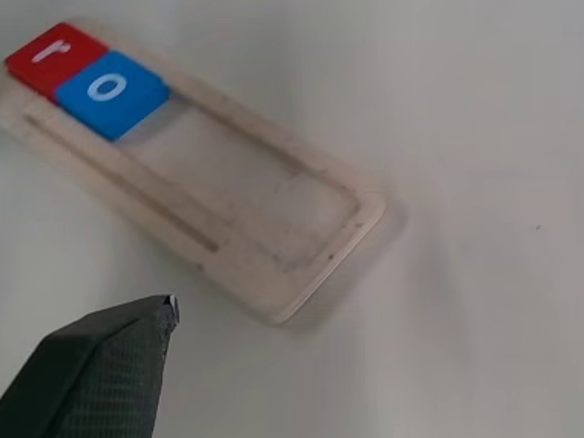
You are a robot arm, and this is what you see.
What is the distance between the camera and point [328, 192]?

9.2 inches

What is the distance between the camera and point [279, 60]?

11.1 inches

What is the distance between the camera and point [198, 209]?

9.3 inches

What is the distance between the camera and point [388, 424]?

7.1 inches

